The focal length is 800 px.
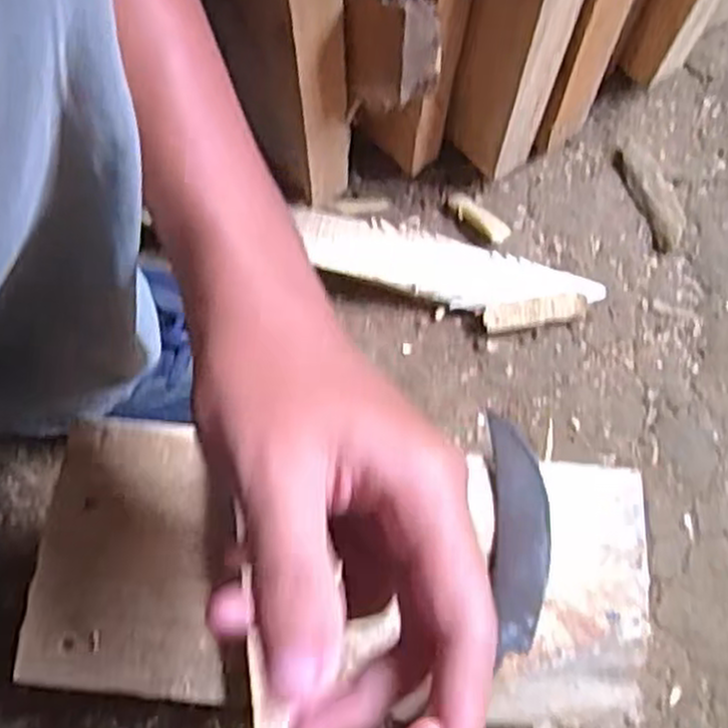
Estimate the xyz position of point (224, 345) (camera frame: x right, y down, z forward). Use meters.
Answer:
(-0.040, -0.006, 0.233)

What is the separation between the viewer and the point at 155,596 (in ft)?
1.192

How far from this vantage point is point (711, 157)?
0.535 meters

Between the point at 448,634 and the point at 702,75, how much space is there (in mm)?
487

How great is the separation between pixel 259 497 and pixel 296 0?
0.250m

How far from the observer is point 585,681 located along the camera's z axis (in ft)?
1.181

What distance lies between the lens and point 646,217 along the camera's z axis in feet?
1.734

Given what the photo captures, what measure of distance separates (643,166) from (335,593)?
1.434 ft

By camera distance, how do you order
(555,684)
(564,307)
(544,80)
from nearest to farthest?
(555,684), (544,80), (564,307)

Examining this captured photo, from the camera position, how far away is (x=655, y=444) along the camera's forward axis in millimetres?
496

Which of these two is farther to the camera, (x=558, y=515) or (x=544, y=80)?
(x=544, y=80)

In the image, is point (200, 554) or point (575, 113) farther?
point (575, 113)

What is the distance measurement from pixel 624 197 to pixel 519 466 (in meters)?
0.254

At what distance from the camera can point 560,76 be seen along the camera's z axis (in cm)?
46.3

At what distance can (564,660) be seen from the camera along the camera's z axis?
35.6cm

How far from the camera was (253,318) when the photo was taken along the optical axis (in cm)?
23.7

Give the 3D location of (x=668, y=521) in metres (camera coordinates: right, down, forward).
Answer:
(0.187, 0.097, 0.483)

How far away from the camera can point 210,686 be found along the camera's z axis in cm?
35.6

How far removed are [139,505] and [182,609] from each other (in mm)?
50

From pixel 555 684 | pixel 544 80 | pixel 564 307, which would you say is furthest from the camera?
pixel 564 307

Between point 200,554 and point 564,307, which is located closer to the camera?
point 200,554

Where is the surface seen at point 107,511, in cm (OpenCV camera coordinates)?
(-11.6, 6.7, 37.5)

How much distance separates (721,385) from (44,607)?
0.405m
